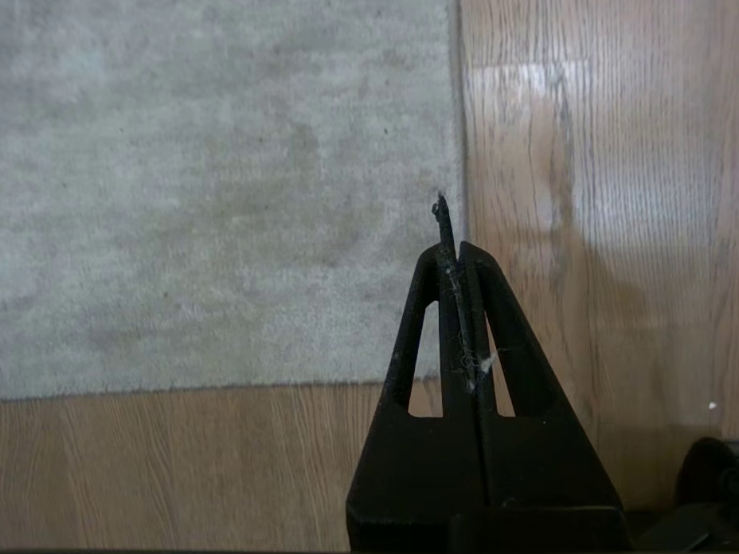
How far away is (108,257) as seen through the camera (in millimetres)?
613

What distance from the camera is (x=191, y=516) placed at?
2.128 feet

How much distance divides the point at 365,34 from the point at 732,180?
0.428 metres

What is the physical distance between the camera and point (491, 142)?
1.831 feet

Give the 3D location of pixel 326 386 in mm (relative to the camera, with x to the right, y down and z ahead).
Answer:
(-48, 127, 605)

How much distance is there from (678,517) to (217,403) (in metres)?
0.491

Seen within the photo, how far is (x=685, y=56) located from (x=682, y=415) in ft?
1.315

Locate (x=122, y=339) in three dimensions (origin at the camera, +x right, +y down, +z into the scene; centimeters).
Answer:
(-28.7, 7.3, 62.4)

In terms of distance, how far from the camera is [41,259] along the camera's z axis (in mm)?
625

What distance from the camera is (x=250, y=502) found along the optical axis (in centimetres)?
63.6

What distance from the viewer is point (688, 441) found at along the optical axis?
569 mm

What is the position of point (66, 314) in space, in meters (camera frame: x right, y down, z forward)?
(-0.353, 0.044, 0.630)

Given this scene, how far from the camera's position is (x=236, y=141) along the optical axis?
0.578 metres

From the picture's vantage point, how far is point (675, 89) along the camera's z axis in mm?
530

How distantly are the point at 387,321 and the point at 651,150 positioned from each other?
0.343 meters

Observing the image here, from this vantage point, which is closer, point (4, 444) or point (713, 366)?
point (713, 366)

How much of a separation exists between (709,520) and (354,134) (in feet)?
1.584

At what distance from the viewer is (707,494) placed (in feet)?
1.666

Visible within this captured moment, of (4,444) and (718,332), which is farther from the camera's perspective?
(4,444)

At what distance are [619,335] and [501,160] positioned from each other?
240 mm

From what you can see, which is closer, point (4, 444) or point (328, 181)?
point (328, 181)
